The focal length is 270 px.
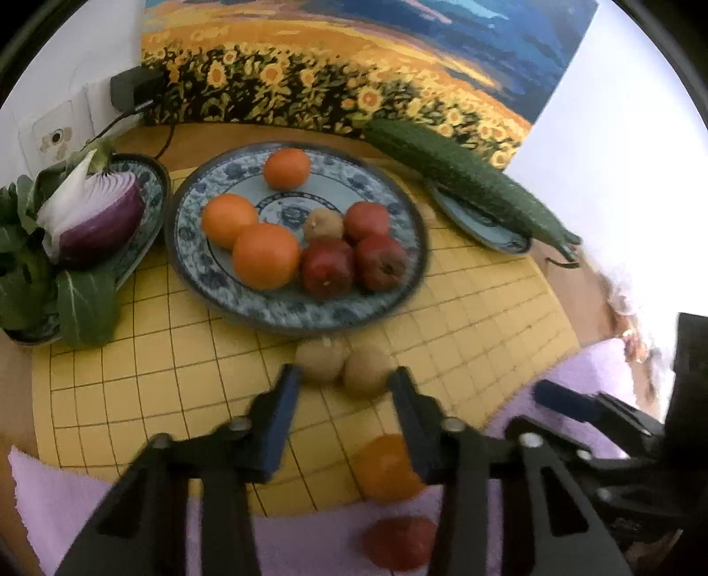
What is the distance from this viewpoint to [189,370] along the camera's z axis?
4.66 inches

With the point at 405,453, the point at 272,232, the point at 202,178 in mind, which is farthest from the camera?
the point at 202,178

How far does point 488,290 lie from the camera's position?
0.20 metres

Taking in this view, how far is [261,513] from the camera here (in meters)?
0.09

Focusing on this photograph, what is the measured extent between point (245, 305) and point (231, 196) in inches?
2.52

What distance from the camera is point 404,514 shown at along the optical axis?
0.316 feet

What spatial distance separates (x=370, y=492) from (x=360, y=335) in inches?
3.39

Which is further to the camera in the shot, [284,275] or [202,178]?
[202,178]

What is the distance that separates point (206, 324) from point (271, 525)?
0.348 feet

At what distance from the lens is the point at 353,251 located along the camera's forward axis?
5.74 inches

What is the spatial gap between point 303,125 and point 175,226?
21.2 cm

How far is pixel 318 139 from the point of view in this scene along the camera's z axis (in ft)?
0.87

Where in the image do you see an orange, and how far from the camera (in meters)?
(385,468), 0.094 meters

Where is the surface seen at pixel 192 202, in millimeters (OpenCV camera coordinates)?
(-100, -67, 152)

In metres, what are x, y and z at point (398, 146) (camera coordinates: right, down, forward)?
(0.050, -0.138, 0.209)

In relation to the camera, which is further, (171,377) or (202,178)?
(202,178)

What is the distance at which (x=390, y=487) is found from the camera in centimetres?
9.1

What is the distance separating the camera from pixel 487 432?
135 millimetres
